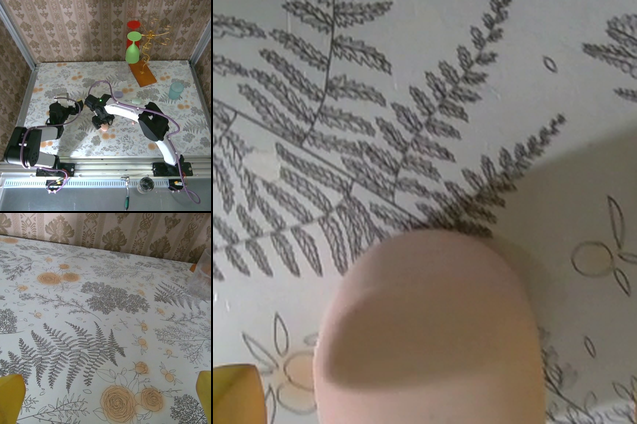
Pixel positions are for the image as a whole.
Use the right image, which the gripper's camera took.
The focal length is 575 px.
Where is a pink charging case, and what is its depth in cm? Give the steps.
Position in the image: (429, 365)
Endpoints: (315, 376), (543, 376)
Size in the image = 543 - 315 = 228 px
True size ≈ 4.0 cm
Distance = focal length · true size / size in the image = 575 · 4.0 / 228 = 10.1 cm
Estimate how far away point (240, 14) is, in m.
0.10
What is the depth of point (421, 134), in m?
0.11
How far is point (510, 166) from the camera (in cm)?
11.0
